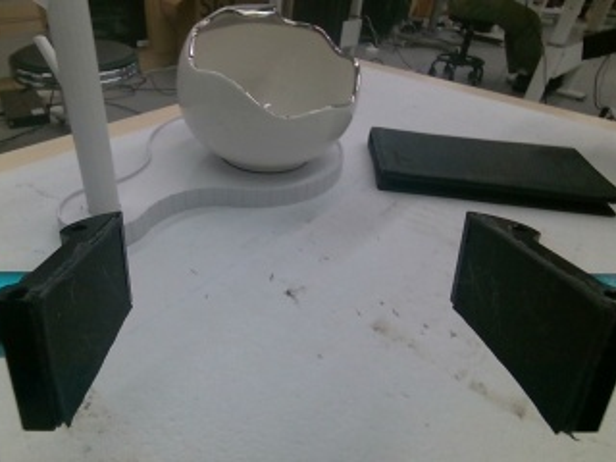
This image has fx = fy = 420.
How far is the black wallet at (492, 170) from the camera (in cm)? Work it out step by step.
Actual size ~ 19.1 cm
Opposite edges: (372, 156), (611, 184)
Apparent size = sqrt((611 - 372)**2 + (184 - 156)**2) = 241 px
Depth = focal length * actual size / apparent size = 420 * 19.1 / 241 = 33.3 cm
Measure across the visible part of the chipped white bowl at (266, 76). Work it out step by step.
Actual size ~ 12.8 cm
Opposite edges: (181, 51), (346, 129)
Apparent size = sqrt((346 - 181)**2 + (129 - 51)**2) = 183 px
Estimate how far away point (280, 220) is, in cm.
29.6
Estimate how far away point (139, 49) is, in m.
2.637
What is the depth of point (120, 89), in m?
2.416
